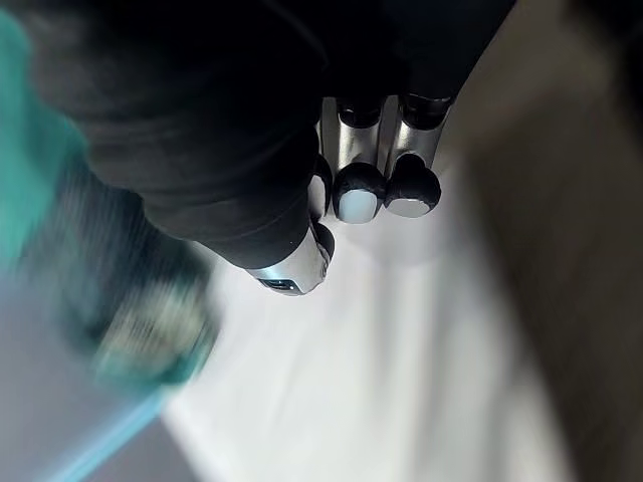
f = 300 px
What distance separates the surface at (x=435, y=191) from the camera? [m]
0.107 meters

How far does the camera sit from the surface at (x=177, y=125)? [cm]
4.6 centimeters

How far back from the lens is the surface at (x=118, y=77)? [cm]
4.1 centimeters

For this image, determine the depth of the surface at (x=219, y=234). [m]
0.064 meters

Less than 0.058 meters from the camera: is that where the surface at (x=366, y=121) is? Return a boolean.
false

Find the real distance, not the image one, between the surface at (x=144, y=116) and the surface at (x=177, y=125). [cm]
0.4 centimeters

